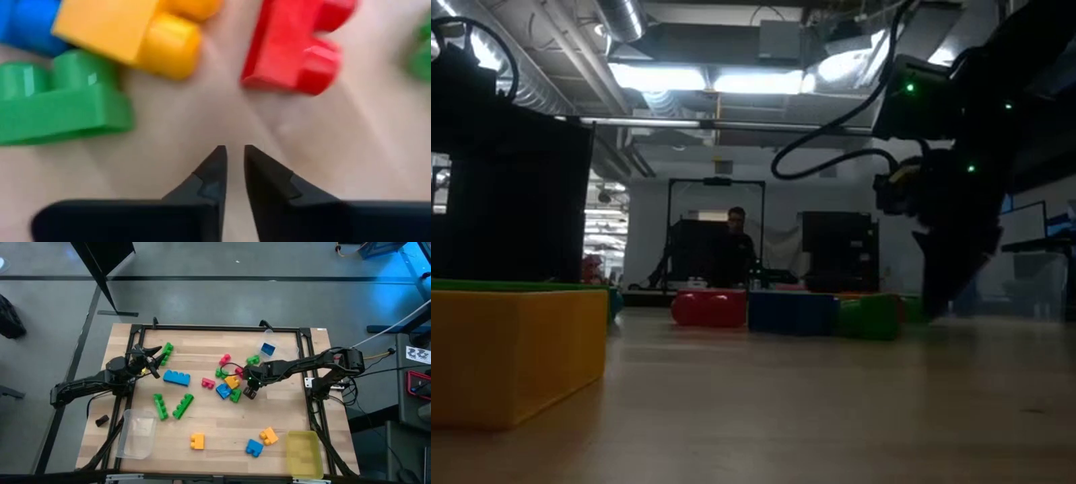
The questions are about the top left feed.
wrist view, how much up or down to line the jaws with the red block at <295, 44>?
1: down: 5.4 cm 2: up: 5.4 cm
2
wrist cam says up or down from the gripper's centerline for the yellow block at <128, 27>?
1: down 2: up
2
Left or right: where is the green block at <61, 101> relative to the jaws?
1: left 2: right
1
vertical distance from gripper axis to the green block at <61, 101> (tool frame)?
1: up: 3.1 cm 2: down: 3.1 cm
1
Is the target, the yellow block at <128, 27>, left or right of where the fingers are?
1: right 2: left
2
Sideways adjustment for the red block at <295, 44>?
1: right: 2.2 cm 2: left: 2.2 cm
1
